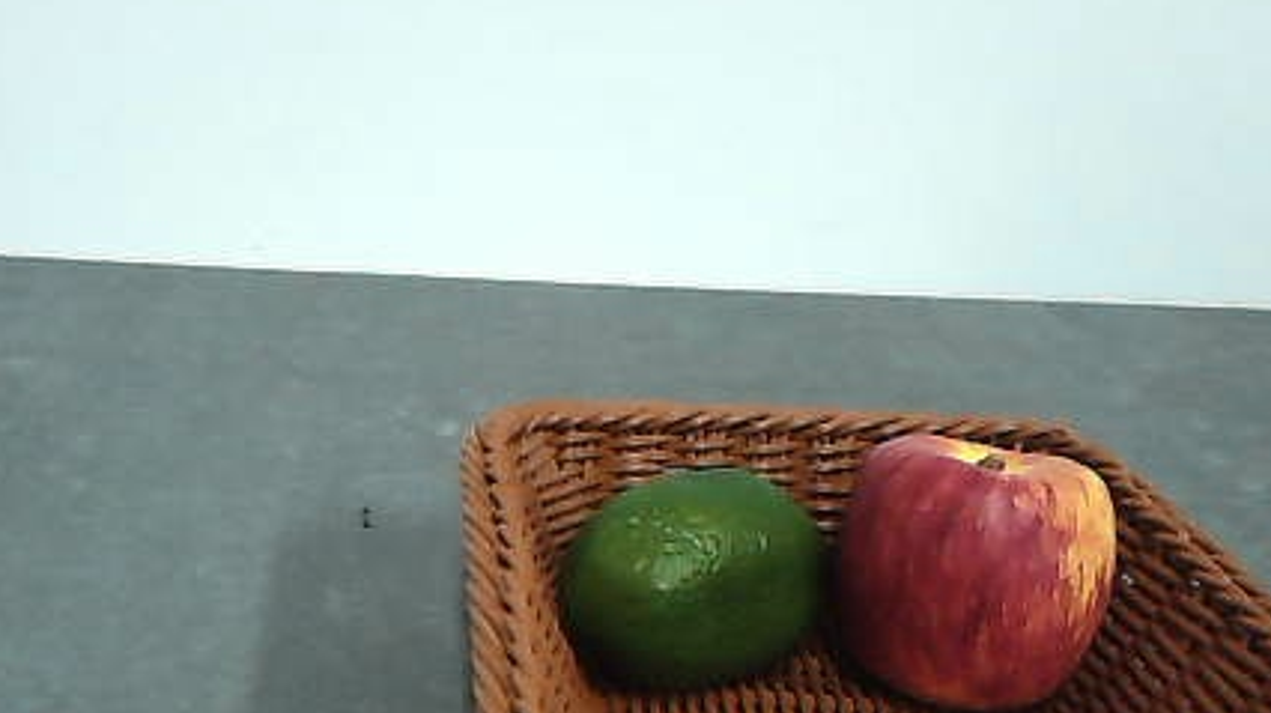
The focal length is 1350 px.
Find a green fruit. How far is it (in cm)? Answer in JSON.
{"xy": [690, 577], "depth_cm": 34.3}
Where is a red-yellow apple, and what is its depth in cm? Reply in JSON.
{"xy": [974, 547], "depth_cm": 33.7}
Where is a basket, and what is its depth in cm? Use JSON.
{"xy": [1206, 705], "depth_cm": 32.9}
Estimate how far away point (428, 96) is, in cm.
69.2
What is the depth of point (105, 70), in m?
0.675
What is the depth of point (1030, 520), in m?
0.337
